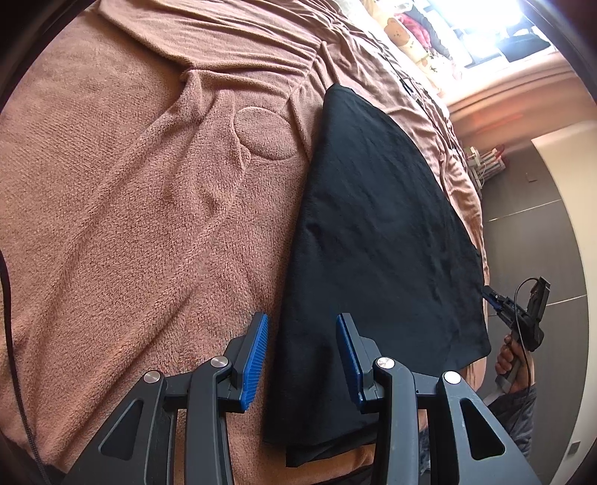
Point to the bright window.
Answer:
[481, 26]

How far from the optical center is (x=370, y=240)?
0.167 m

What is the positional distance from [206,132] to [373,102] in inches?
13.47

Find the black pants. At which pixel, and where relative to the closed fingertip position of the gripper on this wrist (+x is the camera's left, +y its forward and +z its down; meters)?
(377, 231), offset (-0.063, 0.043, -0.055)

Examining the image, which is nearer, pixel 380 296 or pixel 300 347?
pixel 300 347

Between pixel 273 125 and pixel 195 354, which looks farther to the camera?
pixel 273 125

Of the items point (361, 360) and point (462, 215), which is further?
point (462, 215)

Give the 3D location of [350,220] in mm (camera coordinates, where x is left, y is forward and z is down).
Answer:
(-37, 159, -26)

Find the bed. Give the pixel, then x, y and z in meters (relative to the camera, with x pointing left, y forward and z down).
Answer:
(123,208), at (0.085, 0.086, -0.024)

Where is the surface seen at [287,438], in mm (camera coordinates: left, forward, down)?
(6, 96, 98)

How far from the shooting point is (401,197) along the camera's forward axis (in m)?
0.205

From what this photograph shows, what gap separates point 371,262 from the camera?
16.3 centimetres

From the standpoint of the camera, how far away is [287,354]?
11.1cm

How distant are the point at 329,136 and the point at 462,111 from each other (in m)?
1.717

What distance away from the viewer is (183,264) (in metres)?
0.096

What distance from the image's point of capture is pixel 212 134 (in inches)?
4.86

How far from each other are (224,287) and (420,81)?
1.120 m

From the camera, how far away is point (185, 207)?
4.18 inches

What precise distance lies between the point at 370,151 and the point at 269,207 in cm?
12.3

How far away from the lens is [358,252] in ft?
0.518
